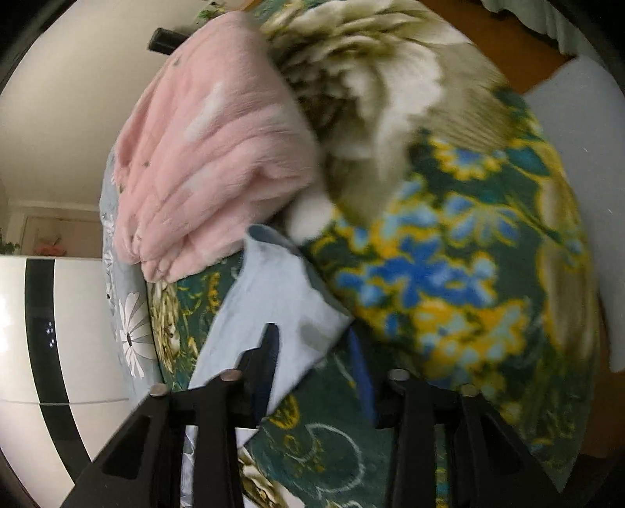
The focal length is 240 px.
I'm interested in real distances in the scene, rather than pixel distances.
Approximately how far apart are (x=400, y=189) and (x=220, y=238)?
0.11m

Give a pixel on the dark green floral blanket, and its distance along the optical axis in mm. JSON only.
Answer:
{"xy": [449, 274], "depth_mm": 85}

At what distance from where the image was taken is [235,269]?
0.580 feet

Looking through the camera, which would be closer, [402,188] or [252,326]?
[402,188]

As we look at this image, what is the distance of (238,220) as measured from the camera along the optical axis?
0.13m

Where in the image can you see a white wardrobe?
(59, 332)

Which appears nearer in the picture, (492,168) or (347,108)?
(492,168)

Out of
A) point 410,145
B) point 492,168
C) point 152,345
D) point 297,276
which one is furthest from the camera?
point 152,345

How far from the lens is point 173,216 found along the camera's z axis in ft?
0.43

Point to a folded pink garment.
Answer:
(211,156)

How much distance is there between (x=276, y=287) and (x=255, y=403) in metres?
0.08

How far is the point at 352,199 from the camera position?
0.11 metres

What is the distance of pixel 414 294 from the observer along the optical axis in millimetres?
95

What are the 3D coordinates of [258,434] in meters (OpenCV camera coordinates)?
(-0.047, 0.145, 0.170)

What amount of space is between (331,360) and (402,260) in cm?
6.3

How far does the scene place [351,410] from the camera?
11.2 cm

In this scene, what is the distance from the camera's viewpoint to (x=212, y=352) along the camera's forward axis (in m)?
0.20

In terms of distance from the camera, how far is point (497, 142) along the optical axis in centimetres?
6.8

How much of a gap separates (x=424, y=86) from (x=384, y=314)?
116 mm

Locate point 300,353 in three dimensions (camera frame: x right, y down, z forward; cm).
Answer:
(-0.6, 4.8, 13.0)
